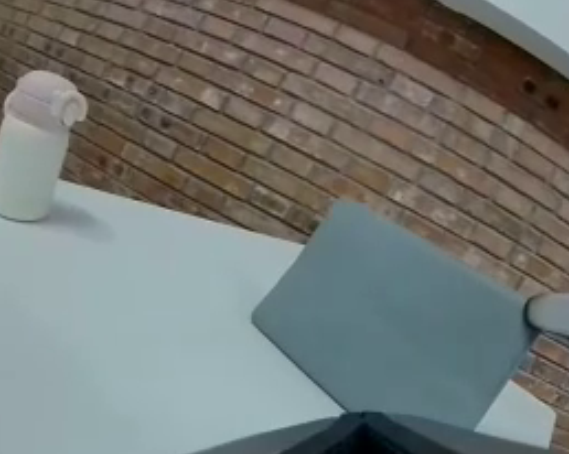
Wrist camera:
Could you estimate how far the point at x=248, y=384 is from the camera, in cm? The camera is 24.1 cm from the point at x=248, y=384.
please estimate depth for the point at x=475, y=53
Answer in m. 0.696 m from the camera.
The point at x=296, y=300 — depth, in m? Depth: 0.306 m.
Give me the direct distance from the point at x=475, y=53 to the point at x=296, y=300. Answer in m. I get 0.789 m.
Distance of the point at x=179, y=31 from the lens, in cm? The point at x=179, y=31 sits about 88.7 cm away.
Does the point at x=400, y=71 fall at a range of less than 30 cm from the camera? nope
